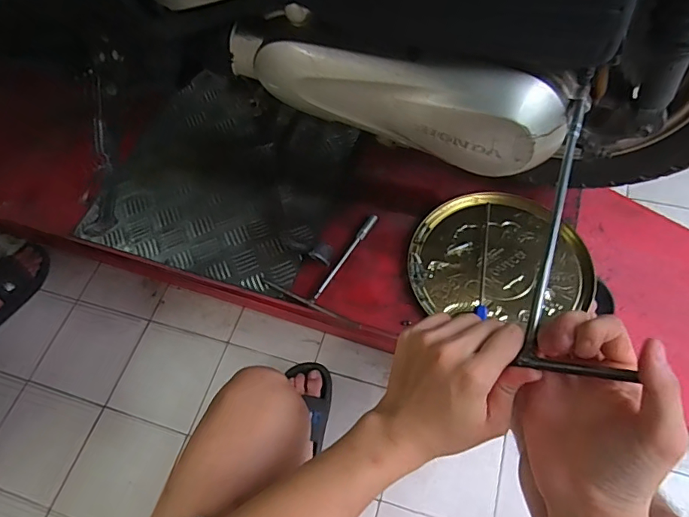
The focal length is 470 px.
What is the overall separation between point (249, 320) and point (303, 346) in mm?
143

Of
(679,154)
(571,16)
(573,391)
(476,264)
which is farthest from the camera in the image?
(476,264)

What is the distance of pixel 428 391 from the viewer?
335mm

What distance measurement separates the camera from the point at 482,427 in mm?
327

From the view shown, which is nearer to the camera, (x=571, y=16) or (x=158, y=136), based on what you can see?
(x=571, y=16)

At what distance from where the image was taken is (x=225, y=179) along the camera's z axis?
33.26 inches

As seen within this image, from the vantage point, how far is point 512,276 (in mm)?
695

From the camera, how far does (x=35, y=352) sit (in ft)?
3.508

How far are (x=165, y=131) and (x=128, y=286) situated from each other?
0.423m

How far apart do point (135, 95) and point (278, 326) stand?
58.9cm

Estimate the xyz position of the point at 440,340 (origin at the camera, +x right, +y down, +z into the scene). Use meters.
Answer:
(0.069, 0.059, 0.337)

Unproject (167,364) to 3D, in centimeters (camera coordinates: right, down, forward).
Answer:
(-39.1, 23.3, 102.7)

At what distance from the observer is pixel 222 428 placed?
1.319ft

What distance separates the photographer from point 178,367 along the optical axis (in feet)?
3.358

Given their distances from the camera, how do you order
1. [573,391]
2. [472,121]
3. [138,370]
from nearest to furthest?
[573,391] < [472,121] < [138,370]

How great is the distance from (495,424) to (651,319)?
73.8 cm

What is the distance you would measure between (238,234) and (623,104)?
1.841 feet

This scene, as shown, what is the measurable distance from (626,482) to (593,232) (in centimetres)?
75.6

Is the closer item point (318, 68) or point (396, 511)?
point (318, 68)

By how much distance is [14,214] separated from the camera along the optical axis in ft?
2.820

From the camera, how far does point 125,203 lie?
828 mm

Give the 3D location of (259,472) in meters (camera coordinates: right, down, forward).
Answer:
(-0.071, 0.179, 0.390)

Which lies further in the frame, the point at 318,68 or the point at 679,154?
the point at 679,154
